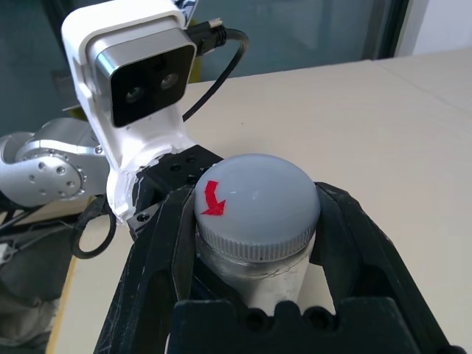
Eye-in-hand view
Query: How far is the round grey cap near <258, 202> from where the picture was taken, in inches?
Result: 4.5
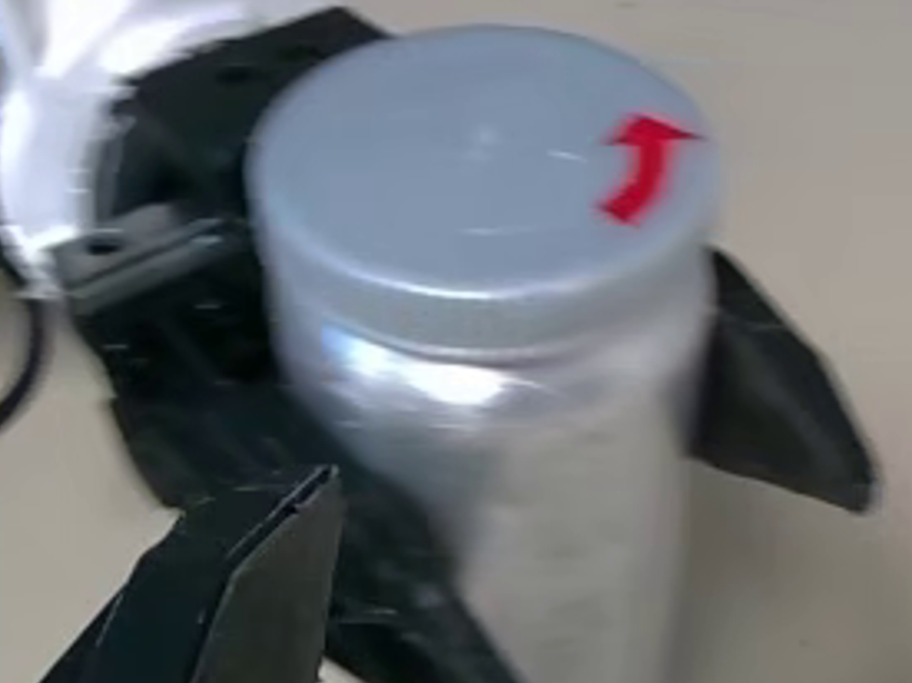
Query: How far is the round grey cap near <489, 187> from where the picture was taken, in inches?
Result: 5.6
